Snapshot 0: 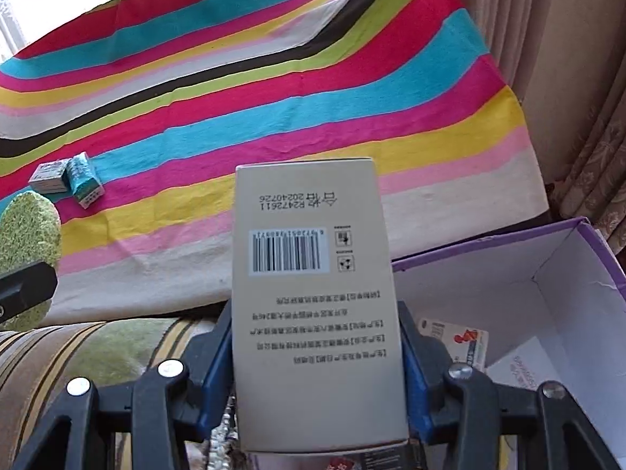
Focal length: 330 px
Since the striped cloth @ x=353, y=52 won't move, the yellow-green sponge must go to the right in the image to meet it.
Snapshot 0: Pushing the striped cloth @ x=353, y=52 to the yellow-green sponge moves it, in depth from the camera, closer
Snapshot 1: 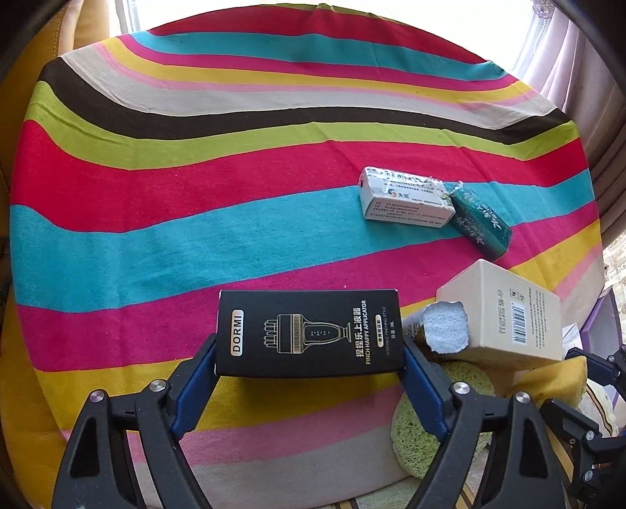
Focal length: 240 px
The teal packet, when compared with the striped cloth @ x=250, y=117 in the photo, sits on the right.
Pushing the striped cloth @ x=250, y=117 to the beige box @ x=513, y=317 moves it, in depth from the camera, closer
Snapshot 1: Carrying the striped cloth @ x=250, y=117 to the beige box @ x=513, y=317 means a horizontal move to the right in the frame.
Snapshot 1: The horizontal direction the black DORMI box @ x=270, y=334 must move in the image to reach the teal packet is right.
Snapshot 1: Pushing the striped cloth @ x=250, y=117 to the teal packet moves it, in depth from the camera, closer
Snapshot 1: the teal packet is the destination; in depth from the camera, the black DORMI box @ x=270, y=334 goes farther
